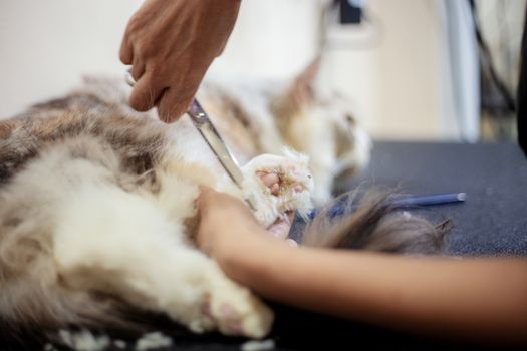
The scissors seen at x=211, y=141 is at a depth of 0.627 m.
